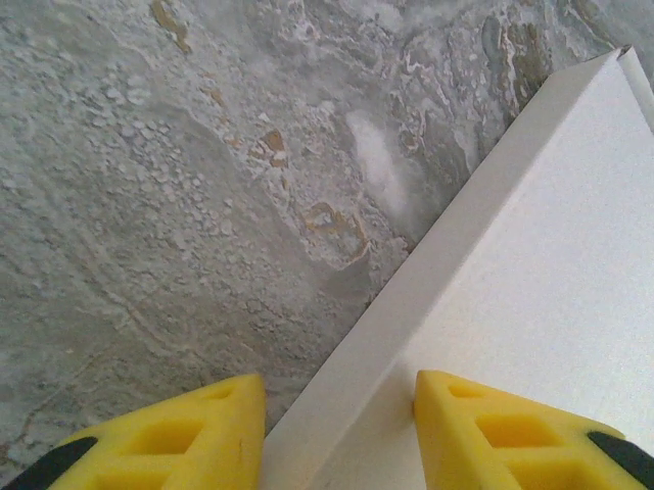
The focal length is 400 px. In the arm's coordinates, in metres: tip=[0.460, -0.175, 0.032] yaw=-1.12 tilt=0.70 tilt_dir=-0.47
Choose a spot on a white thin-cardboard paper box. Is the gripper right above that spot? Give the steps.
White thin-cardboard paper box: pixel (523, 296)
Where the gripper would land: (337, 396)
Gap right in the image ≈ 0.057 m
Gap up in the image ≈ 0.019 m
Image right, in the arm's axes = (cos(yaw), sin(yaw)) = (cos(-1.12), sin(-1.12)) = (0.436, -0.900)
Image up, in the arm's axes = (-sin(yaw), cos(yaw)) = (0.900, 0.436)
Move = gap right × image right + gap up × image up = 0.057 × (0.436, -0.900) + 0.019 × (0.900, 0.436) = (0.042, -0.043) m
Target = tip + move = (0.460, -0.175) + (0.042, -0.043) = (0.502, -0.218) m
Length of the move = √(0.042² + (-0.043)²) = 0.060 m
Lined up (within 0.02 m)? 0.060 ≥ 0.02, so no
